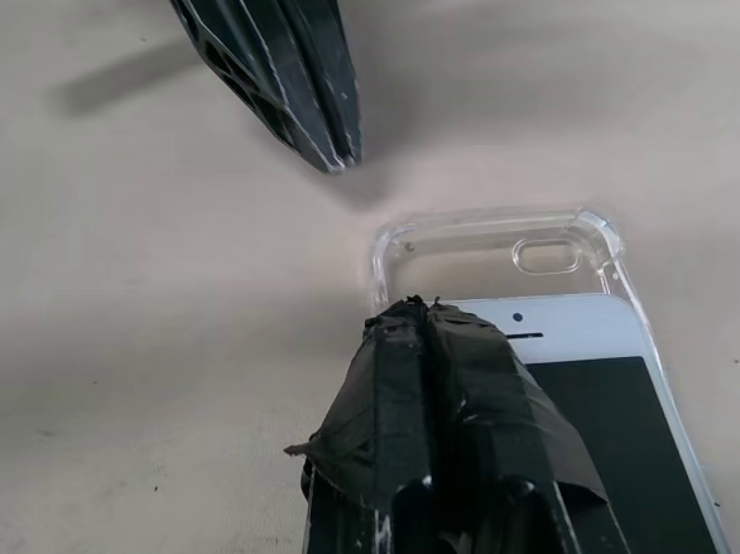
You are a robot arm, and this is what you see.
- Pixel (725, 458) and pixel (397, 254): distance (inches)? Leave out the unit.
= 3.1
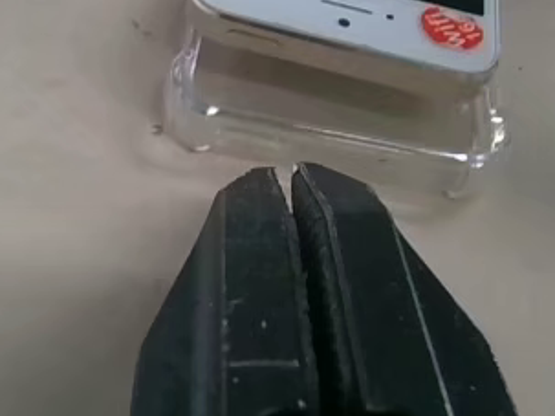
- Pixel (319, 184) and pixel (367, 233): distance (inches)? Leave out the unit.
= 0.5
